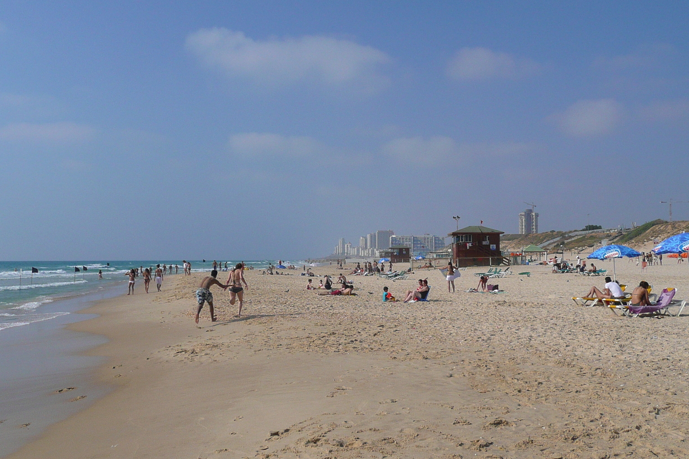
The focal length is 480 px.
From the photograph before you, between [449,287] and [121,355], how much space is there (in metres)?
15.8

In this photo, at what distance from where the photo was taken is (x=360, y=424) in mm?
4595

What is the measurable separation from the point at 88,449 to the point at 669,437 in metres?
5.32

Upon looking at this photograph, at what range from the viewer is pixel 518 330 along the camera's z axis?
985 cm

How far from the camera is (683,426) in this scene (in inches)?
170

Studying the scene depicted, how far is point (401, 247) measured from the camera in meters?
72.1

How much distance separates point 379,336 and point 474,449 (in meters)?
5.64

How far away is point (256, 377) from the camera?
6792 mm

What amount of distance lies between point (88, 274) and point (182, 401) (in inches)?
2572

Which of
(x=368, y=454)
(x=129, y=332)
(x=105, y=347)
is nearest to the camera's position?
(x=368, y=454)

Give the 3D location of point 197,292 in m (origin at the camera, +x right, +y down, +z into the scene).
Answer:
(-3.63, 1.59, 12.03)

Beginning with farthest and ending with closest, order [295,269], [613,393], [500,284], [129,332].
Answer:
[295,269] → [500,284] → [129,332] → [613,393]

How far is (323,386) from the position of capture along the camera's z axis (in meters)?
6.07

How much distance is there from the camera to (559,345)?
26.9ft

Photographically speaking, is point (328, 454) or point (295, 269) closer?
point (328, 454)

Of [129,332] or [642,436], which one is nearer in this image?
[642,436]

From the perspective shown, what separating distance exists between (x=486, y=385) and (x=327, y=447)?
2576 mm

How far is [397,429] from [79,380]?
5.71 metres

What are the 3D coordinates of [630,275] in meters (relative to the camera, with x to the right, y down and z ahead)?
(17.26, 2.85, 28.88)

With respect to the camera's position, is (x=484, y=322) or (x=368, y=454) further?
(x=484, y=322)

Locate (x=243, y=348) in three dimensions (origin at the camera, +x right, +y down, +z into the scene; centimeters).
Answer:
(-186, 220, 887)

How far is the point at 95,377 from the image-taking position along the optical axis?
779 cm

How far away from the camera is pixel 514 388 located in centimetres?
566
